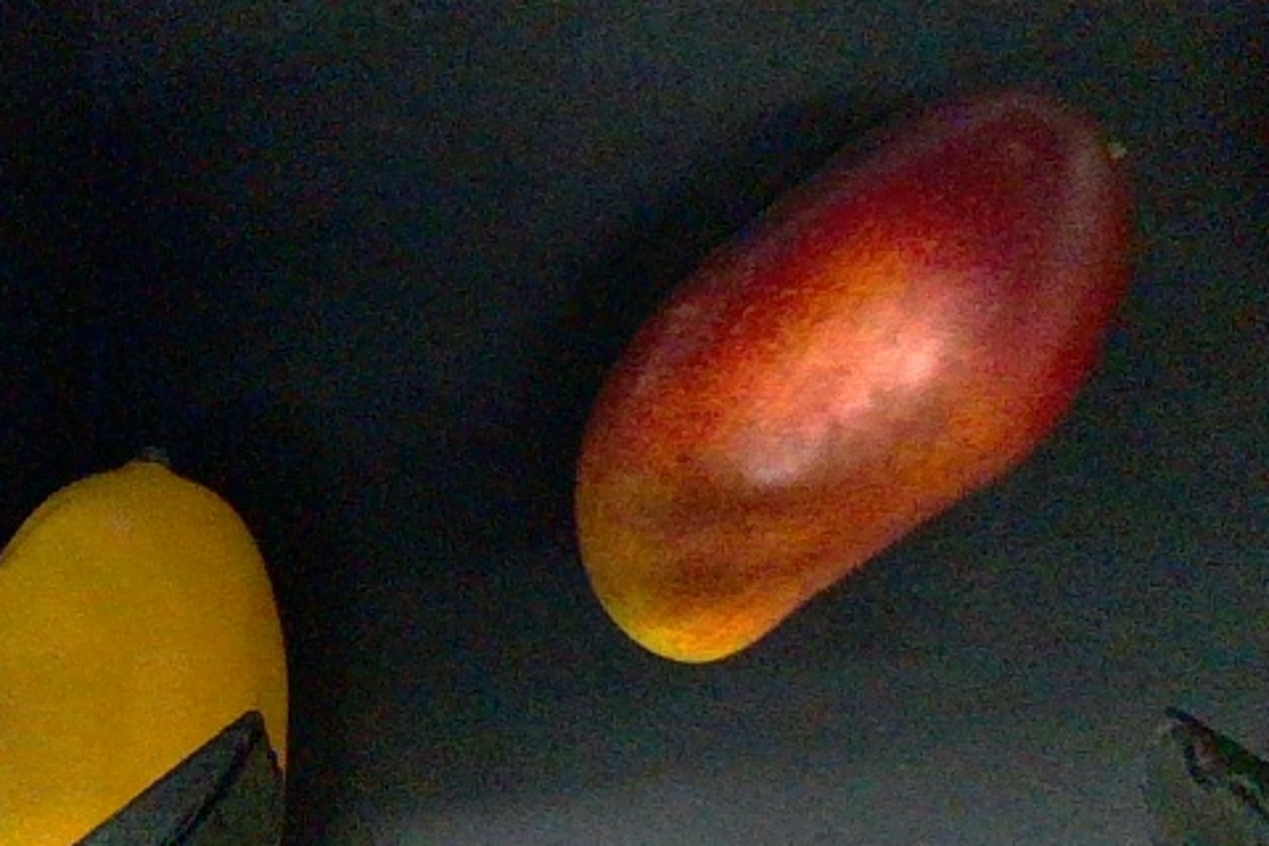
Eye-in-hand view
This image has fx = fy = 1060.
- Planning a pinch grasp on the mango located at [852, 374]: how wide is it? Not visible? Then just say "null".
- 0.058 metres
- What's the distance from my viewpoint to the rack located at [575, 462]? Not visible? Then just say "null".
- null
